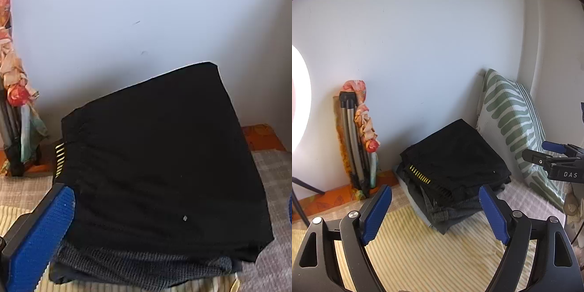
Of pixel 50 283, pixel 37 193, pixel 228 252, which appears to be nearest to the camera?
pixel 228 252

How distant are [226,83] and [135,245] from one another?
375mm

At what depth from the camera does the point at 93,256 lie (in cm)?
27.6

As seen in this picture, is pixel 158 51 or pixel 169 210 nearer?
pixel 169 210

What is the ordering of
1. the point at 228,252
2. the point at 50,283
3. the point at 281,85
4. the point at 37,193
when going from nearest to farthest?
the point at 228,252
the point at 50,283
the point at 37,193
the point at 281,85

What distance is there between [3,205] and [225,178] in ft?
1.245

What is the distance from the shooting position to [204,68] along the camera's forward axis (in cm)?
32.9

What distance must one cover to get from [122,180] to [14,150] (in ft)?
0.903

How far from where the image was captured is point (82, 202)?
0.260 metres

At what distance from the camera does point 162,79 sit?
0.348 m

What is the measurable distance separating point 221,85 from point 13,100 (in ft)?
1.039

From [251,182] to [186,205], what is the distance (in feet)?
0.226

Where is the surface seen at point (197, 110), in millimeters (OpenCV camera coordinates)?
(58, -41, 303)

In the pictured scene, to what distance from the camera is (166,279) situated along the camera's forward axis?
259mm

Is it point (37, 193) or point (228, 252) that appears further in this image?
point (37, 193)

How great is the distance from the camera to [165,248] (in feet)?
0.797

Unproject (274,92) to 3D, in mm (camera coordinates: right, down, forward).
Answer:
(277, -111, 525)

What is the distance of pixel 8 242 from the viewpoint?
0.073 m

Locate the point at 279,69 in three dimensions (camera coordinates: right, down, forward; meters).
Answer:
(0.275, -0.154, 0.488)

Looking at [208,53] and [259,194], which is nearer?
[259,194]

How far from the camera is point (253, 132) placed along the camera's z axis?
55.7cm

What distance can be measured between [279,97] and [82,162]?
44.8 cm

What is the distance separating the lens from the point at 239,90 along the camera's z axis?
515mm
